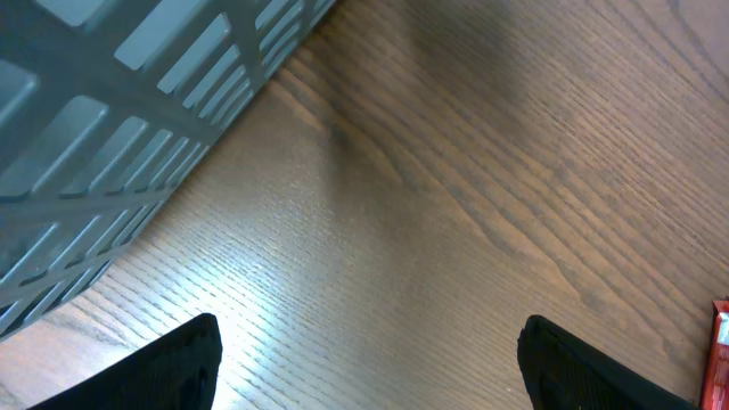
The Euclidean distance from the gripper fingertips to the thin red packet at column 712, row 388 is 351 millimetres.
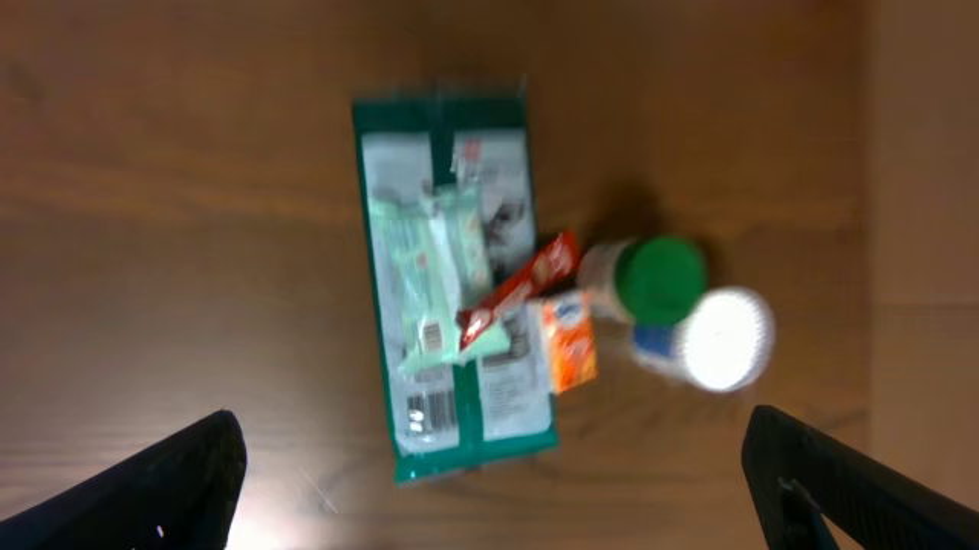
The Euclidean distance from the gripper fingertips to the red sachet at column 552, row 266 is 321 millimetres.
